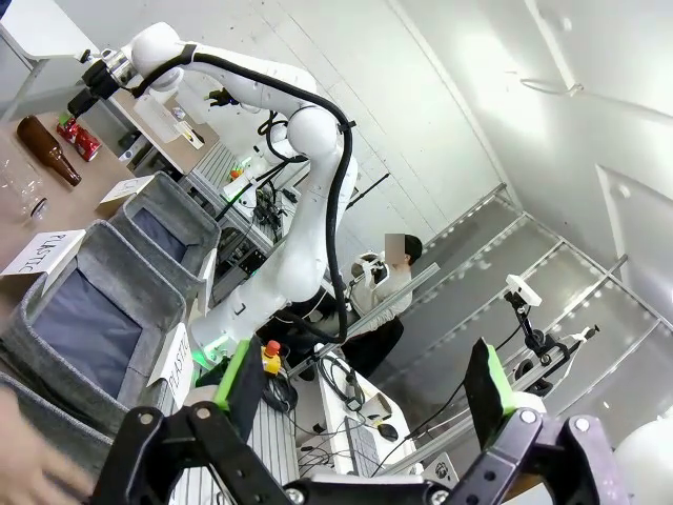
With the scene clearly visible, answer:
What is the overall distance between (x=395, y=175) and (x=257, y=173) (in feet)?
7.545

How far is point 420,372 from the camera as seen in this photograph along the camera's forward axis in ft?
11.157

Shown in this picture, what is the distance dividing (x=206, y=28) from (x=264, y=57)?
1.976 ft

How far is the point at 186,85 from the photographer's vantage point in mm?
2921

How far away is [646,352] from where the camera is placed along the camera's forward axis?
2122 millimetres

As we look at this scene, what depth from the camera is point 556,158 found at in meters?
2.684

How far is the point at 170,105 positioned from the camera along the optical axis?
2092mm

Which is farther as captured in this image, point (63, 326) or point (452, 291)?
point (452, 291)

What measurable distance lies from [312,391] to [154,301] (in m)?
0.811

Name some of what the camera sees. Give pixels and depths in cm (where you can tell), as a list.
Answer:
- stand (534,337): 63.6 cm
- emergency-stop button (270,351)

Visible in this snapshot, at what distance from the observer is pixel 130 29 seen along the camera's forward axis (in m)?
2.605

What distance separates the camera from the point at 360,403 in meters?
1.243

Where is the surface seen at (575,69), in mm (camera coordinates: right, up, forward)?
(1423, 1122, 1760)

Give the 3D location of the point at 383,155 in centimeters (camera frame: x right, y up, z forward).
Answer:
(48.5, 107.3, 384.7)

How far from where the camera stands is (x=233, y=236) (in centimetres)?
217.1

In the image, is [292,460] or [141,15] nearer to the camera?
[292,460]

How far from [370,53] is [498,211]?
229.4 centimetres

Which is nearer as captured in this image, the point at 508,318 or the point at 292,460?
the point at 292,460
